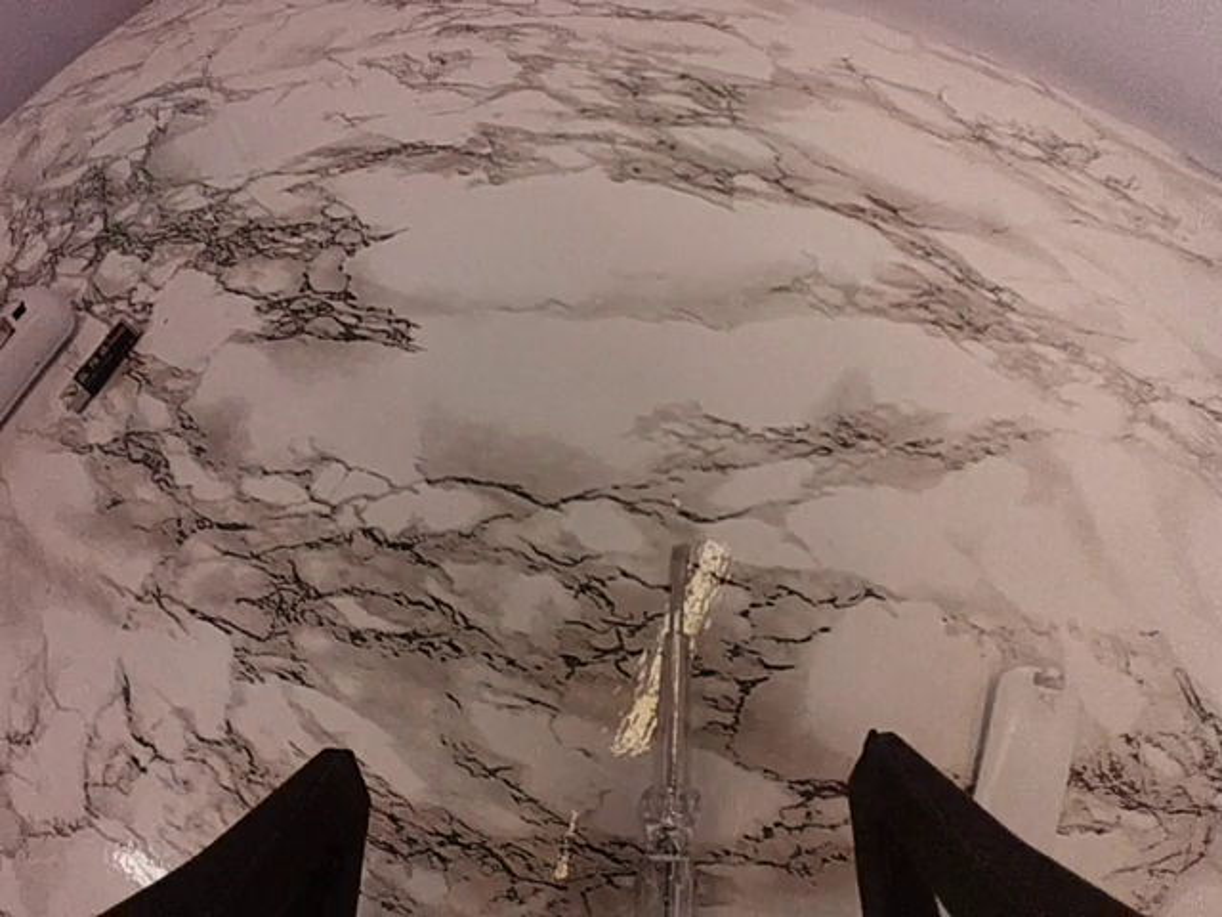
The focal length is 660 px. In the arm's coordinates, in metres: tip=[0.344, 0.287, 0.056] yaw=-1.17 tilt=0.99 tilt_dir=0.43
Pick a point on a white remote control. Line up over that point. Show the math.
White remote control: at (35, 316)
Going straight down, the gripper lands at: (616, 788)
Offset right in the picture ≈ -0.231 m
Offset up in the picture ≈ 0.146 m
Picture right, in the arm's axes = (cos(yaw), sin(yaw)) = (cos(-1.17), sin(-1.17)) = (0.390, -0.921)
Picture up, in the arm's axes = (-sin(yaw), cos(yaw)) = (0.921, 0.390)
Move = offset right × picture right + offset up × picture up = -0.231 × (0.390, -0.921) + 0.146 × (0.921, 0.390) = (0.044, 0.270) m
New position = tip + move = (0.344, 0.287) + (0.044, 0.270) = (0.388, 0.557) m
Distance to move = √(0.044² + 0.270²) = 0.274 m
Lined up before moving (within 0.02 m)? 0.274 ≥ 0.02, so no
